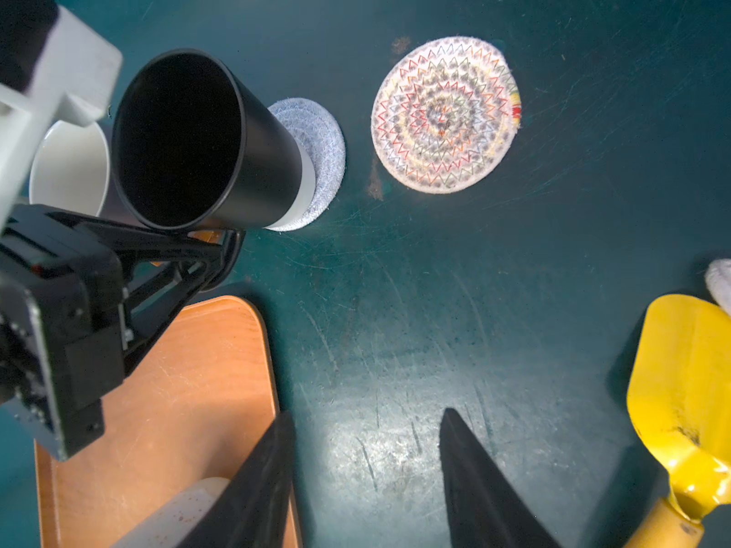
1. Find the real distance, not the image one, between the black mug seen at column 270, row 156 and the grey coaster seen at column 323, row 137. In millimeters, please. Reply in plain English.
About 88 mm.
2. Between the grey coaster seen at column 323, row 137 and the black mug seen at column 270, row 156, which is further from where the shot was taken? Reply in plain English.
My answer is the grey coaster.
3. Could you work out the distance between the surface at column 536, row 206 and the mat seen at column 446, row 115, in millimeters? Reply in plain English.
About 87 mm.
4. Can you estimate how far the surface at column 660, row 142 is from the surface at column 426, row 275, in millimeters? Reply in plain English.
Estimated: 160 mm.
5. How much distance separates the camera from the surface at column 426, row 275, in millimeters? Reply in plain English.
Roughly 229 mm from the viewpoint.
6. Is the mat seen at column 446, row 115 less than 100 mm from the camera?
nope
7. Tell me how far into the scene the surface at column 410, row 97 sits, measured from the camera. In millimeters, please. Reply in plain English.
The surface at column 410, row 97 sits about 232 mm away.
8. Distance between the surface at column 555, row 368 and the surface at column 609, row 287 please
In millimeters, please. Reply in plain English.
About 57 mm apart.
